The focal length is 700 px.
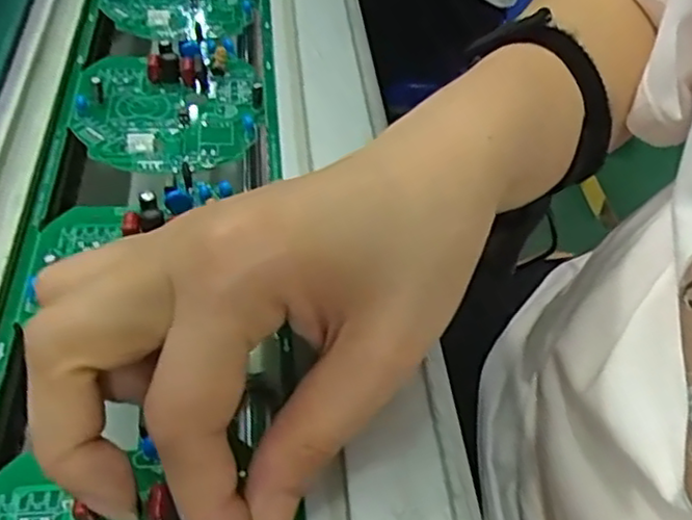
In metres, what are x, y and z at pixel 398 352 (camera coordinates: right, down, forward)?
(0.013, 0.023, 0.177)

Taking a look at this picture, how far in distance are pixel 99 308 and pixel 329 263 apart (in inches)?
2.23

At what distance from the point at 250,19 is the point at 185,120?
3.76 inches

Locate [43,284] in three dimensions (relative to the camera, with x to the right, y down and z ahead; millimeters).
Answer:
(-78, 6, 178)

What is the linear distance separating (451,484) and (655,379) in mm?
86

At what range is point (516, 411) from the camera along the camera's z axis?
1.110 ft

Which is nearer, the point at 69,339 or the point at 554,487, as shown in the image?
the point at 69,339

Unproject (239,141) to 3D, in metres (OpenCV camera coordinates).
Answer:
(-0.046, -0.051, 0.304)

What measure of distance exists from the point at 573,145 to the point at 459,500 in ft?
0.519

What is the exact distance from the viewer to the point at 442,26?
101.9 cm

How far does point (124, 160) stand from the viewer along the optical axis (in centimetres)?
28.9

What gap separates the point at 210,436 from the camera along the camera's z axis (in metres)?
0.163

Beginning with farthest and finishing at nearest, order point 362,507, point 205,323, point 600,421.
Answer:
1. point 600,421
2. point 362,507
3. point 205,323

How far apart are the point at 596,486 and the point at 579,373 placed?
0.131 ft

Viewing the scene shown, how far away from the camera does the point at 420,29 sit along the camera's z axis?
1003 mm

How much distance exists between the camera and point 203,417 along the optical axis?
0.162m

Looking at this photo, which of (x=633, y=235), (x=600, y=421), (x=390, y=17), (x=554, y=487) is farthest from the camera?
(x=390, y=17)

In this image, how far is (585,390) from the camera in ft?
0.832

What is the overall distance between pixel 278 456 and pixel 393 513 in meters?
0.037

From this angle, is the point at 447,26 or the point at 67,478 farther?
the point at 447,26

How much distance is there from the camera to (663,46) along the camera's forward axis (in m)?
0.293

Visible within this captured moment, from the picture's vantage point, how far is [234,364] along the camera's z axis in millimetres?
163

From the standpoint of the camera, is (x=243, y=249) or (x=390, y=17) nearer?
(x=243, y=249)
